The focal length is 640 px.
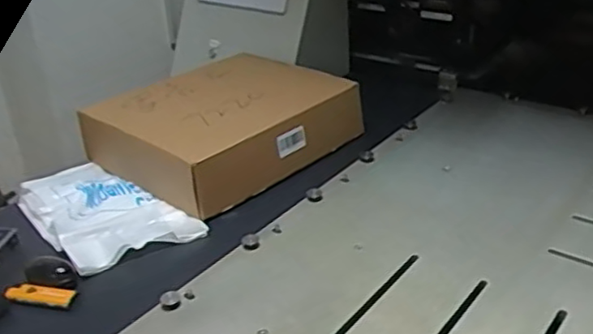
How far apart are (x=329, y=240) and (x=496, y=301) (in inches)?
7.75

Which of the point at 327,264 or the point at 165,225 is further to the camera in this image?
the point at 165,225

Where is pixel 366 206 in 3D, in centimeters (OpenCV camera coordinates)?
(8.6, 4.8, 78.8)

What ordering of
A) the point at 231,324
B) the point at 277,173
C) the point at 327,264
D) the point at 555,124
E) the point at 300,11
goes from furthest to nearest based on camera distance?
1. the point at 300,11
2. the point at 555,124
3. the point at 277,173
4. the point at 327,264
5. the point at 231,324

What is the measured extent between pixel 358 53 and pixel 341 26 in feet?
0.570

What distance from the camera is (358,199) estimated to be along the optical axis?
80.5cm

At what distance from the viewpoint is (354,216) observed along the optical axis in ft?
2.534

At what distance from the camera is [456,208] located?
76.9 centimetres

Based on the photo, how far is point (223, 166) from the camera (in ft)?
2.681

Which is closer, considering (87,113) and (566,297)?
(566,297)

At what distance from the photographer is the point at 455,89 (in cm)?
112.8

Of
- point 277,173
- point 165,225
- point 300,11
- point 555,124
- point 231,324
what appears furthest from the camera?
point 300,11

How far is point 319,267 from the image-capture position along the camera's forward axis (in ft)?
2.272

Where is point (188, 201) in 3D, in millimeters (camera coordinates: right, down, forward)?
(-160, 51, 951)

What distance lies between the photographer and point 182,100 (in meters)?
0.915

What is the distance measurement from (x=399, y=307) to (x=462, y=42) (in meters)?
0.714

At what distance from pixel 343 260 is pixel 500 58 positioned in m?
0.712

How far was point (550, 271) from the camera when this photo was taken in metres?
0.660

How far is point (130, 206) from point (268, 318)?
299 millimetres

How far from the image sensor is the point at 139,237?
30.02 inches

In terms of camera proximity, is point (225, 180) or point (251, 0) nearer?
point (225, 180)

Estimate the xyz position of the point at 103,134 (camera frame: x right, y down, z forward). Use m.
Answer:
(-0.269, -0.045, 0.893)

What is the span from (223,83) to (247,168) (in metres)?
0.194
